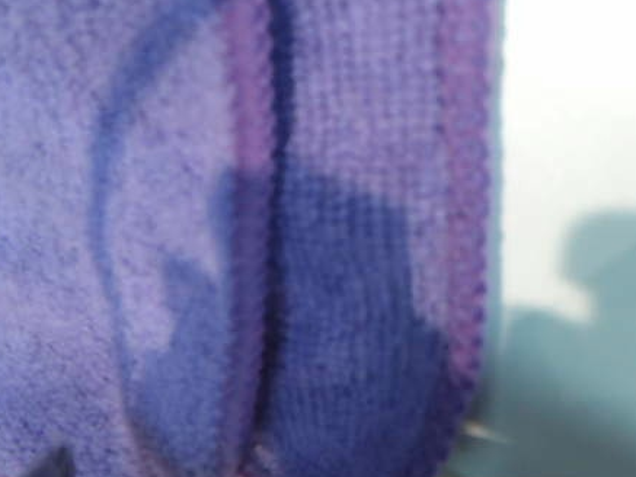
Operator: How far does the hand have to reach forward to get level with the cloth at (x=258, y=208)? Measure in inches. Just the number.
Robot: 0.3
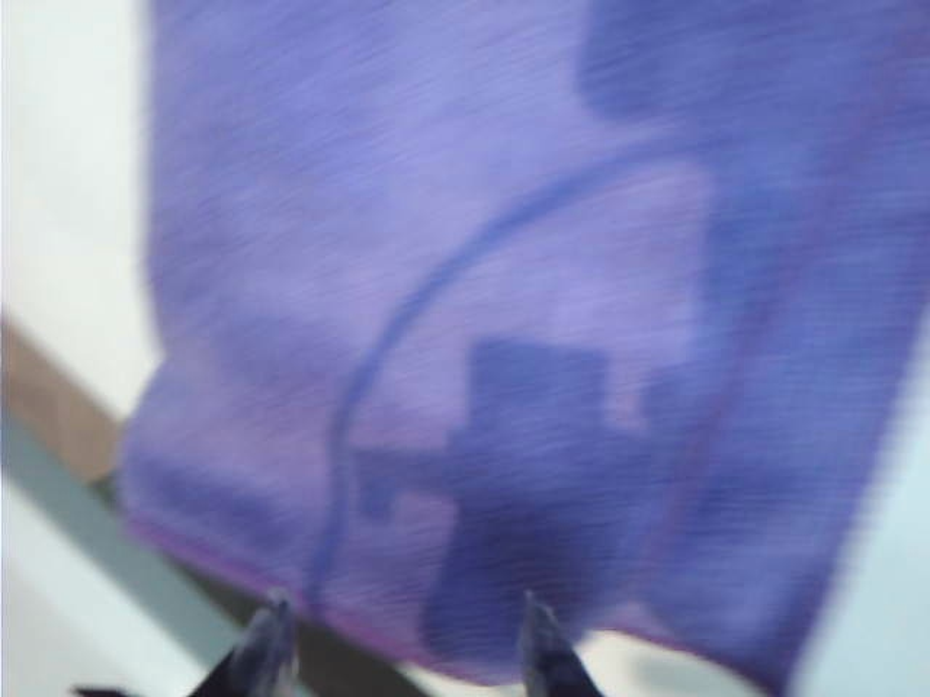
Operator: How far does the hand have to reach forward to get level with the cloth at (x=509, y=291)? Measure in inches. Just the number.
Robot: 2.2
